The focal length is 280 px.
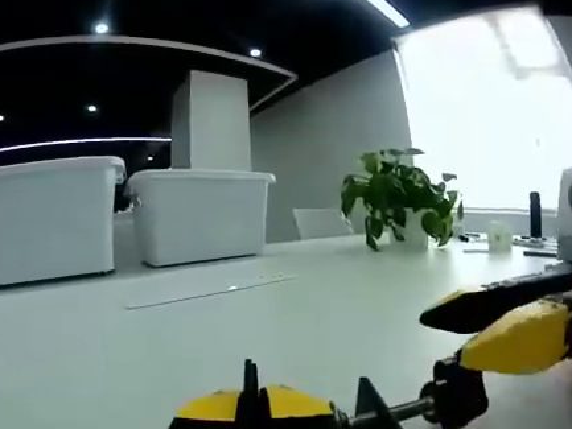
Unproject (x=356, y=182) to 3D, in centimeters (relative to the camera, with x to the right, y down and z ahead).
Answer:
(22.3, -10.4, 86.8)

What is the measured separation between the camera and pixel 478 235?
130.1cm

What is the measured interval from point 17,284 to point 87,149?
5.083 meters

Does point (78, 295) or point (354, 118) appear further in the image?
point (354, 118)

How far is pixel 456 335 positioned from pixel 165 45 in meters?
3.149

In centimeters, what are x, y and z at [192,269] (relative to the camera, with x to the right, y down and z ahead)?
(-21.1, 12.3, 59.4)

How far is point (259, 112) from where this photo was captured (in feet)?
14.600

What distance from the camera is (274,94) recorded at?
154.49 inches

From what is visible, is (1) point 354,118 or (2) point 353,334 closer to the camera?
(2) point 353,334

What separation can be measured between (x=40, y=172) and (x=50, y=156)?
199.20 inches

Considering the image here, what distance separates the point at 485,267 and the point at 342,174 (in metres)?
2.703

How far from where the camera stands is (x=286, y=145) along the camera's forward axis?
12.903 feet

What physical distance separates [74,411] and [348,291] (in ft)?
1.176

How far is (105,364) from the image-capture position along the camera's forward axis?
0.533 feet

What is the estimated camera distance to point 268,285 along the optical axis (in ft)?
1.430

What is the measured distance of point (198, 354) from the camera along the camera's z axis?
0.650 ft

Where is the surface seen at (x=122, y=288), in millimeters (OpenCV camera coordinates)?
(-290, 125, 420)

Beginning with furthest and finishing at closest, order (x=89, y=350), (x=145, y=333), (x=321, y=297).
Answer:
1. (x=321, y=297)
2. (x=145, y=333)
3. (x=89, y=350)

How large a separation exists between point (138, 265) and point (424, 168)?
2.453 m

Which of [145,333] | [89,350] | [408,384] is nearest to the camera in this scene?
[408,384]

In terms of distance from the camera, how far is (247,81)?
363.9 centimetres

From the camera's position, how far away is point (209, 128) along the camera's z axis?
2.894 meters

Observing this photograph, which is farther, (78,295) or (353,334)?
(78,295)
